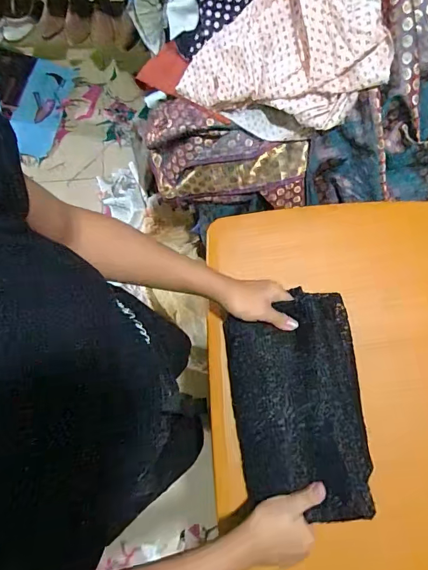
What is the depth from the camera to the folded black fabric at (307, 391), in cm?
50.1
